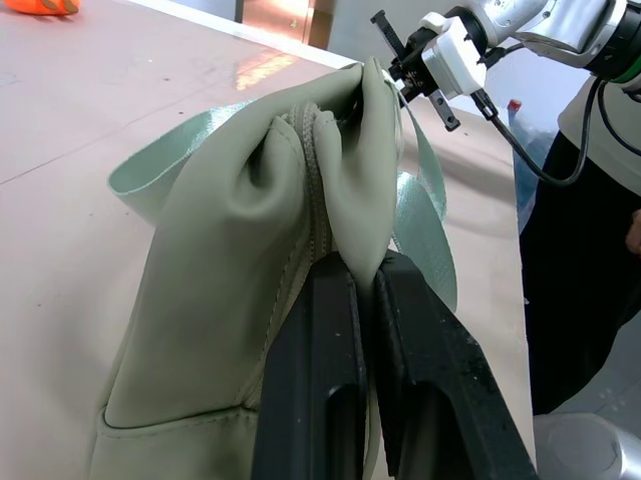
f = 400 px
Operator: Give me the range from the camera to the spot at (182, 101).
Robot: It's about 436 mm away.
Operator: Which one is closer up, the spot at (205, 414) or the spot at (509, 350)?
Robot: Should be the spot at (205, 414).
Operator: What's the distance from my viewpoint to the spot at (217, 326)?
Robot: The camera is 92 mm from the spot at (217, 326).
